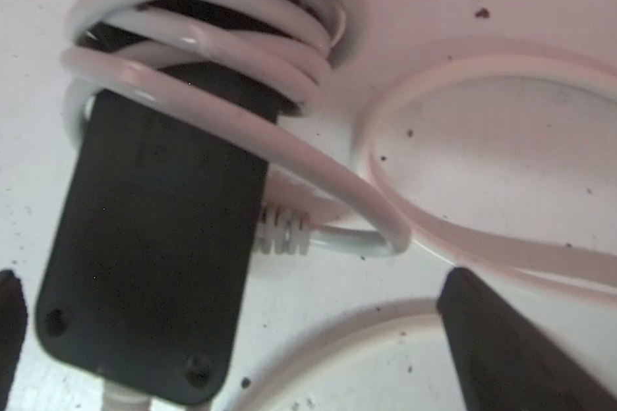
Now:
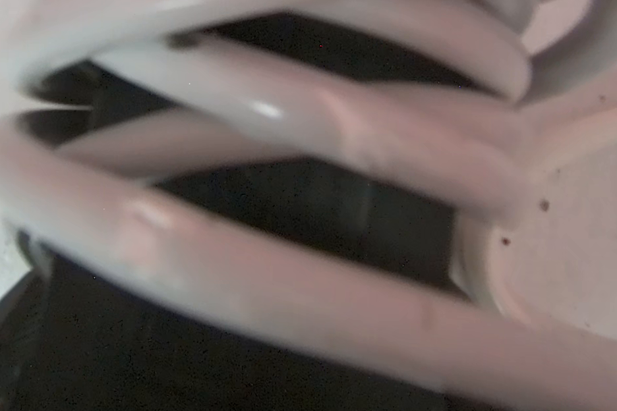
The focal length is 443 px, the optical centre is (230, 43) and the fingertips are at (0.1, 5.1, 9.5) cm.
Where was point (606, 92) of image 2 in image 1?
[451, 52]
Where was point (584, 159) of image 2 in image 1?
[431, 96]
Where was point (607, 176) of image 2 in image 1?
[455, 111]
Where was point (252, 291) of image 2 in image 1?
[172, 98]
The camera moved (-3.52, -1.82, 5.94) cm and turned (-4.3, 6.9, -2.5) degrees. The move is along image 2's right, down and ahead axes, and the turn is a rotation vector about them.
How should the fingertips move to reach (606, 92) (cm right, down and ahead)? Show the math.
In image 1: (451, 52)
Lens distortion: small
Corrected for the turn = (451, 52) rotated by (4.3, -6.9, 2.5) degrees = (388, 27)
Parallax in x = 388 - 606 = -218 px
Pixels from centre = 388 - 230 = 158 px
Depth = (focal length · move right - pixels from centre · move ahead) / parallax = (443 · (-3.52) - 158 · 5.94) / (-218) = (-1559.36 - 938.52) / (-218) = -2497.88 / (-218) = 11.5 cm
Right of the camera = (x - centre x) · depth / focal length = (606 - 230) · 11.5 / 443 = 9.8 cm
Down from the camera = (y - centre y) · depth / focal length = (92 - 43) · 11.5 / 443 = 1.3 cm
Offset = (right, down, depth) - fingertips = (9.8, 1.3, 11.5) - (0.1, 5.1, 9.5) = (9.7, -3.8, 2.0) cm
Between the fingers? no
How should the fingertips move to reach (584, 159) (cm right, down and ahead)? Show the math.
In image 1: (431, 96)
Lens distortion: small
Corrected for the turn = (431, 96) rotated by (4.3, -6.9, 2.5) degrees = (367, 68)
Parallax in x = 367 - 584 = -217 px
Pixels from centre = 367 - 230 = 137 px
Depth = (focal length · move right - pixels from centre · move ahead) / parallax = (443 · (-3.52) - 137 · 5.94) / (-217) = (-1559.36 - 813.78) / (-217) = -2373.14 / (-217) = 10.9 cm
Right of the camera ≈ 8.8 cm
Down from the camera ≈ 2.7 cm
Offset = (right, down, depth) - fingertips = (8.8, 2.7, 10.9) - (0.1, 5.1, 9.5) = (8.7, -2.4, 1.4) cm
Between the fingers? no
